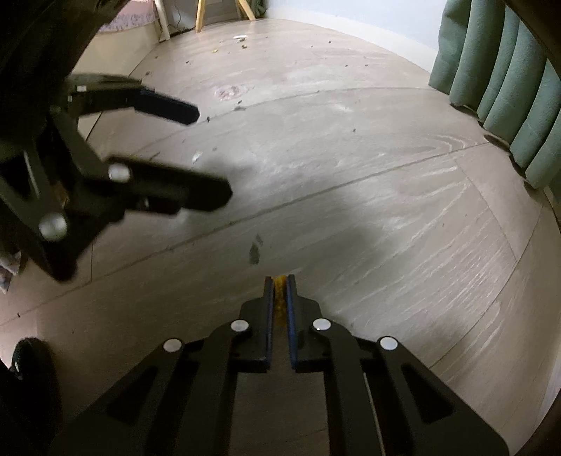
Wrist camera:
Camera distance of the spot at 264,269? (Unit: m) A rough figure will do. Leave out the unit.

0.14

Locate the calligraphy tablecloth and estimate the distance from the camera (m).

not visible

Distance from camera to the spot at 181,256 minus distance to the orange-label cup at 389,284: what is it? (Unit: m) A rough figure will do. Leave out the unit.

not in view

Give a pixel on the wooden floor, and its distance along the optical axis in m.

351,196, 0.17 m

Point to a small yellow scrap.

279,298

